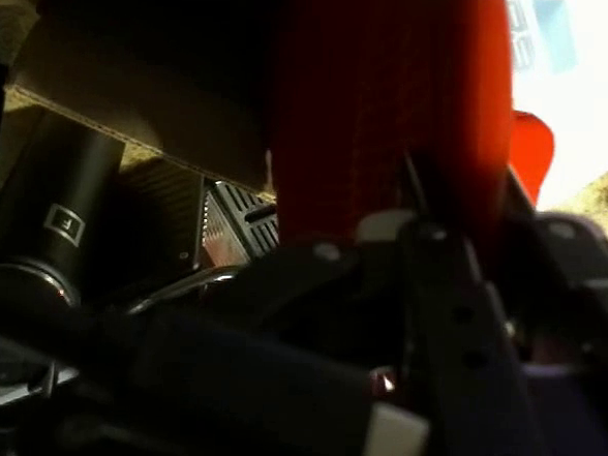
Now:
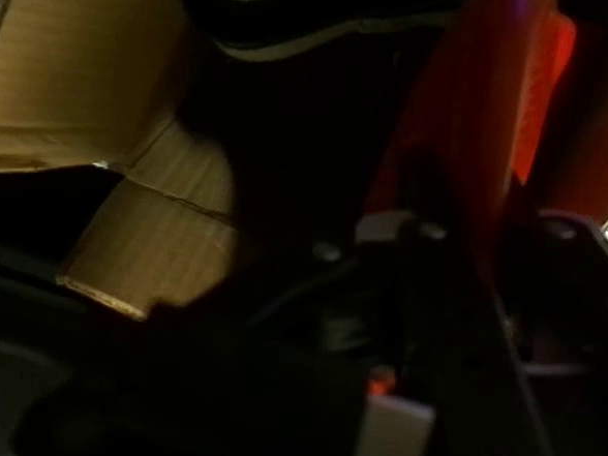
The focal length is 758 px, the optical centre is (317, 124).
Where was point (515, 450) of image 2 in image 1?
on the gripper
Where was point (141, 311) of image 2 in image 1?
[103, 127]
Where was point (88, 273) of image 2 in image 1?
[53, 99]
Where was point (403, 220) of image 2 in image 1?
on the gripper
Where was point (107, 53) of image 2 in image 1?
out of view
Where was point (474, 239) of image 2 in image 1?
on the gripper
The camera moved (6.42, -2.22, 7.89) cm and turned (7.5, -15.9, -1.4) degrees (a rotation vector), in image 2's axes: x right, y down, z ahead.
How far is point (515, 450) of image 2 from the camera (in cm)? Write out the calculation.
In image 1: it moves with the camera, so can't triangulate
Depth ≈ 7.3 cm
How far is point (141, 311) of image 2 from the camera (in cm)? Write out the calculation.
In image 1: (103, 127)
Lens distortion: small
Without the rotation = (103, 127) rotated by (-7.5, 15.9, 1.4) degrees = (317, 223)
Disparity in x = 317 − 141 = 176 px
Pixels from centre = 317 − 317 = 0 px
Depth = (focal length × move right − pixels from centre × move ahead) ÷ disparity = (758 × 6.42 − 0 × 7.89) ÷ 176 = (4866.36 − 0) ÷ 176 = 4866.36 ÷ 176 = 27.6 cm
